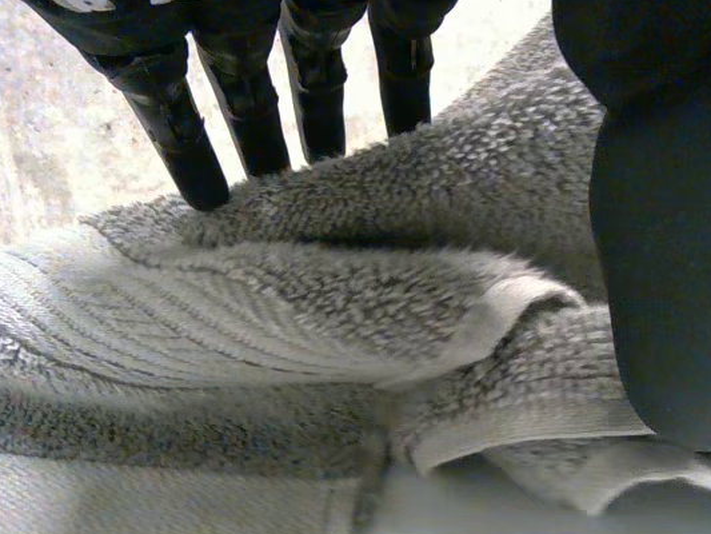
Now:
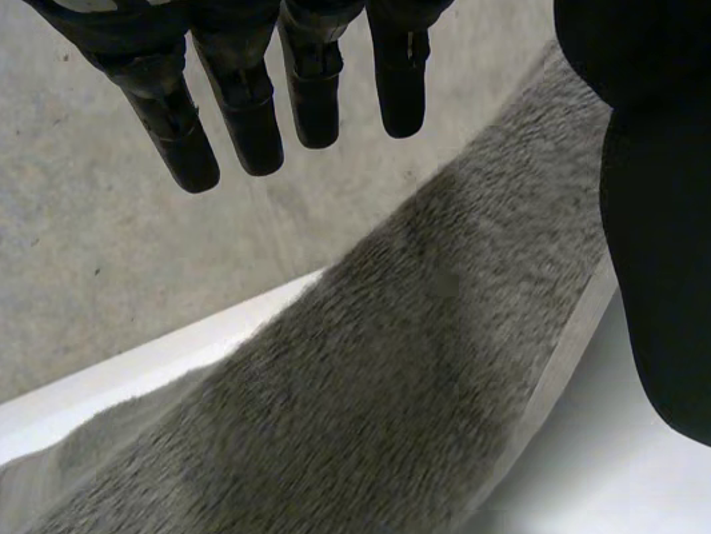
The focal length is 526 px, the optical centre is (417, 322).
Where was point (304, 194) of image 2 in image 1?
[69, 176]
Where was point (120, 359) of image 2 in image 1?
out of view
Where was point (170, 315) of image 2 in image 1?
out of view
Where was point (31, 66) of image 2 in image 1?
out of view
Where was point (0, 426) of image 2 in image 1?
out of view
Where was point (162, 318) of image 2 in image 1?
out of view
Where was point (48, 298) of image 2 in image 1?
out of view
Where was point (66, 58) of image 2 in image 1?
out of view
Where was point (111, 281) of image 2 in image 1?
out of view
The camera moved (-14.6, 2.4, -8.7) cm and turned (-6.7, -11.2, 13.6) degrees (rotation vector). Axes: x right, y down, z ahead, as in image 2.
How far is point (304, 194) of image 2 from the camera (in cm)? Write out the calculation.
Match in image 1: (69, 176)
Lens distortion: small
With the camera's turn undone = (69, 176) rotated by (6.7, 11.2, -13.6) degrees = (165, 196)
Parallax in x = 165 − 304 = -139 px
Pixels from centre = 165 − 417 = -252 px
Depth = (focal length × move right − pixels from centre × move ahead) ÷ parallax = (526 × (-14.6) − (-252) × (-8.7)) ÷ (-139) = (-7679.6 − 2192.4) ÷ (-139) = -9872 ÷ (-139) = 71.0 cm
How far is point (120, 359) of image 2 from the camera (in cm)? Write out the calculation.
Match in image 1: out of view, so can't triangulate
Estimated depth ≈ 61.0 cm
